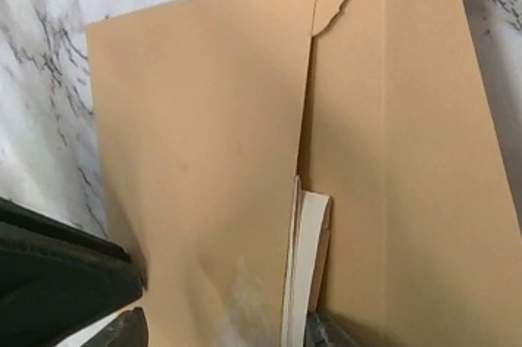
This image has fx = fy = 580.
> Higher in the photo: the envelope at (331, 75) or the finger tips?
the envelope at (331, 75)
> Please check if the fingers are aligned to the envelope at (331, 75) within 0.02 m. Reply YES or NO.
NO
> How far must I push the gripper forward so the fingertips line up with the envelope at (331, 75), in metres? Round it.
0.03 m
